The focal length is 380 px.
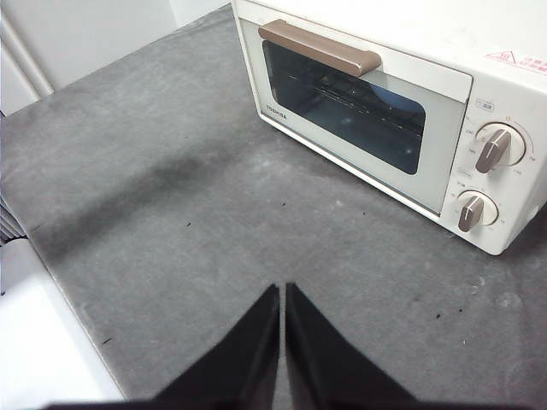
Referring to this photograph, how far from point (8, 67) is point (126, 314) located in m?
1.298

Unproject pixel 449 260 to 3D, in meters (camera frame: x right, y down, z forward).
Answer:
(0.175, 0.059, 0.399)

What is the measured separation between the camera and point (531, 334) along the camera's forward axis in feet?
1.122

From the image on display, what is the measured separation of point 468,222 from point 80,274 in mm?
422

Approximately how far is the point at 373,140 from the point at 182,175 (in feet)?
0.906

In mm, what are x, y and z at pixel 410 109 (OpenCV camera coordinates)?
(113, -82, 336)

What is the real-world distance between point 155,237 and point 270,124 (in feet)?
0.798

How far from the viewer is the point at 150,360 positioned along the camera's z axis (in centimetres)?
37.8

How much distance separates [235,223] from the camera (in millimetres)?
475

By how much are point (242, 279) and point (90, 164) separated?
0.333 metres

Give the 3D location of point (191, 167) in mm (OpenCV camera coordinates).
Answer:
(-128, -52, 553)

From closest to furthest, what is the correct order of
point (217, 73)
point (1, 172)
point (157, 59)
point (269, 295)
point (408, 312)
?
point (269, 295) → point (408, 312) → point (1, 172) → point (217, 73) → point (157, 59)

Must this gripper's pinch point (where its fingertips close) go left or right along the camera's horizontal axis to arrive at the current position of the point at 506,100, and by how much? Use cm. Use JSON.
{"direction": "right", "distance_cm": 15.2}

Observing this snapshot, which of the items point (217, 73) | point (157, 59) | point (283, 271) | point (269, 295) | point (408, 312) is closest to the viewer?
point (269, 295)

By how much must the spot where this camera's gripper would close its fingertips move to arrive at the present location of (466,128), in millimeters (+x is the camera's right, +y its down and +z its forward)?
(143, -88, 177)

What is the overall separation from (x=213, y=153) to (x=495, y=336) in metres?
0.413

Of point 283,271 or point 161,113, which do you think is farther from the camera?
point 161,113

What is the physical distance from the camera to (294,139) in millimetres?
559

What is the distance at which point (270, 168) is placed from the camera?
52.8 centimetres

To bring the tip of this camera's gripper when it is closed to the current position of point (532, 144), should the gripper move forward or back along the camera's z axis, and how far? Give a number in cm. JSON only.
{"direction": "forward", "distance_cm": 14.5}

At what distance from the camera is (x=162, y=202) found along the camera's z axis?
1.689 ft

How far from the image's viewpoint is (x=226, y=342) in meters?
0.086

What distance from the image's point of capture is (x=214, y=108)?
64.0 cm

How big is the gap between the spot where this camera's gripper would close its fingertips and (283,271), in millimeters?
302

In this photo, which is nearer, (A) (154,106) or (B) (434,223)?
(B) (434,223)

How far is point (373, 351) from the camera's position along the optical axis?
353 mm

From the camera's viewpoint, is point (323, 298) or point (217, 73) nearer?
point (323, 298)
